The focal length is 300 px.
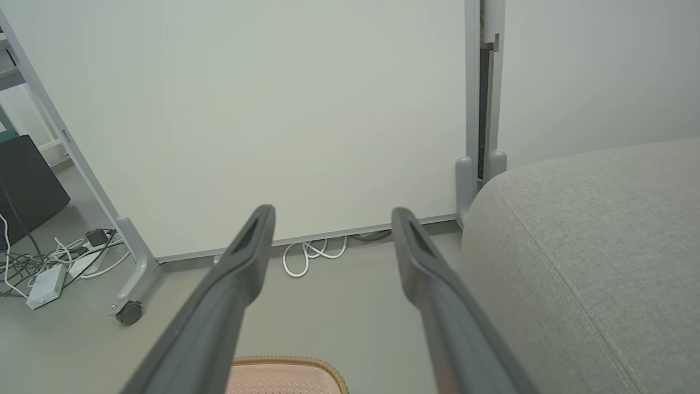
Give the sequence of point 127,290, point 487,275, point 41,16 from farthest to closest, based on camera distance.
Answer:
point 127,290
point 41,16
point 487,275

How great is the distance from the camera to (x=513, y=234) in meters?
0.353

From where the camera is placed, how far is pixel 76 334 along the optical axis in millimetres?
781

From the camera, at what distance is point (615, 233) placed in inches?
10.91

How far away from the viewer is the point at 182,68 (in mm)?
632

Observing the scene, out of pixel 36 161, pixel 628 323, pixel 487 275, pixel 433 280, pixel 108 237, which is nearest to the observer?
pixel 433 280

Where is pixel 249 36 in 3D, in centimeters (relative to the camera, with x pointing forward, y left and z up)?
(60.5, 21.0, 33.3)

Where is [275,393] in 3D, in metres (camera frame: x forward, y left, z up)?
(0.480, 0.125, -0.330)

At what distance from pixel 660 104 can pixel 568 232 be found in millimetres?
653

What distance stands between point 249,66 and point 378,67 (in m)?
0.279

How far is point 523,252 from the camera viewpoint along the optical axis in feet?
1.067

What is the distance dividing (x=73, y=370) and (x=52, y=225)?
4.638ft

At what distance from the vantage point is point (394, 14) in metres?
0.588

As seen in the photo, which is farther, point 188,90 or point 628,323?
point 188,90

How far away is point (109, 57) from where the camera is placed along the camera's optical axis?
2.027 ft

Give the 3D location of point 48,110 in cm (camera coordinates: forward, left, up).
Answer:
(64.9, 72.2, 20.7)

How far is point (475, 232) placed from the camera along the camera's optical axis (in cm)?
44.1

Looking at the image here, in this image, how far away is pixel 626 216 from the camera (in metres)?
0.289

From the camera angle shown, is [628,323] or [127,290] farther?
[127,290]

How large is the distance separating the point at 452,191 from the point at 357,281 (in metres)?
0.341

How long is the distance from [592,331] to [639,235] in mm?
107

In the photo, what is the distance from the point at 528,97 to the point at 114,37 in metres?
0.912
